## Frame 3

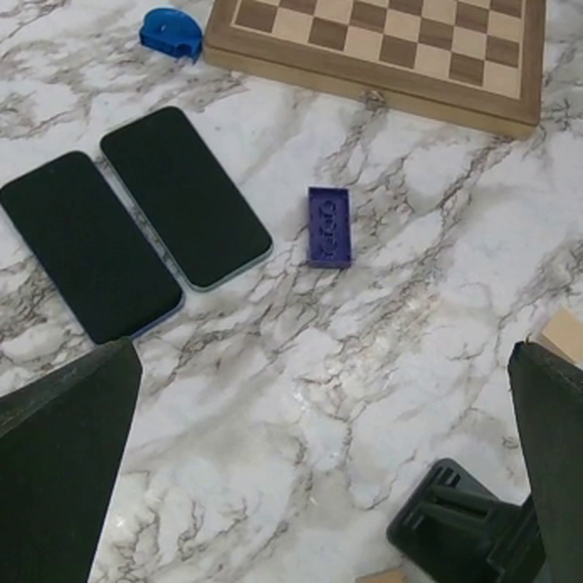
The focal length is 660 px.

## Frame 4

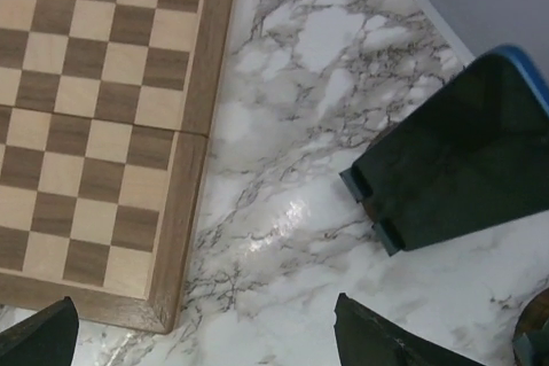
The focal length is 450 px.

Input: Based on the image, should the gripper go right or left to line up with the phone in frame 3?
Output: left
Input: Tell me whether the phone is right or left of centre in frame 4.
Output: right
